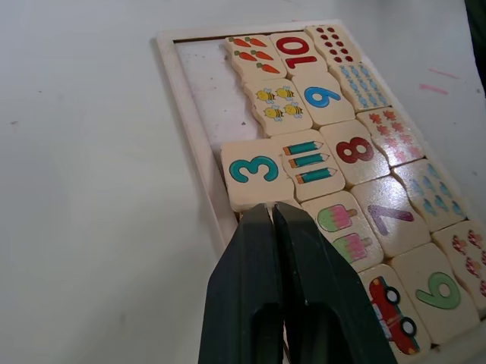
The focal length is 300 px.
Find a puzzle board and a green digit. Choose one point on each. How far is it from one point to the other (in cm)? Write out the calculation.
Puzzle board: pixel (215, 106), depth ~ 15.2 cm
Green digit: pixel (434, 299), depth ~ 12.3 cm
Gap across the image ~ 12.9 cm
Depth gap = 15.2 - 12.3 = 2.9 cm
Straight-line distance = sqrt(gap across the image**2 + depth gap**2) = sqrt(12.9**2 + 2.9**2) = 13.2 cm
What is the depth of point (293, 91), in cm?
16.3
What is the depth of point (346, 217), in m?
0.13
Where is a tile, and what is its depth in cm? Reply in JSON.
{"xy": [446, 309], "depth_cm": 12.3}
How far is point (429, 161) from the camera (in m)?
0.16
